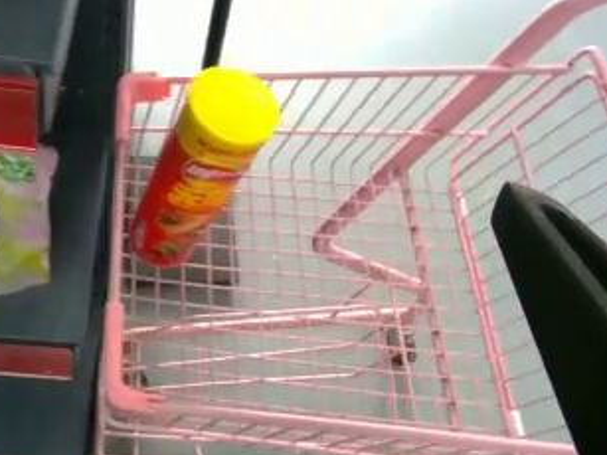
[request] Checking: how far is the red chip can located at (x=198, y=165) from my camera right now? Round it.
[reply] The red chip can located at (x=198, y=165) sits about 0.48 meters away.
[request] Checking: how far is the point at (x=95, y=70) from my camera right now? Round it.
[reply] The point at (x=95, y=70) sits about 0.72 meters away.
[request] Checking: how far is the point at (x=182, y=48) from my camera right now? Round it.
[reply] The point at (x=182, y=48) sits about 1.58 meters away.
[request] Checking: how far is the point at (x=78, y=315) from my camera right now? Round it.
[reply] The point at (x=78, y=315) sits about 0.66 meters away.
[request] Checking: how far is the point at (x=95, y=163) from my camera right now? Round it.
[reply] The point at (x=95, y=163) sits about 0.75 meters away.
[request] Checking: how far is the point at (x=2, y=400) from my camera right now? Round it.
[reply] The point at (x=2, y=400) sits about 0.96 meters away.
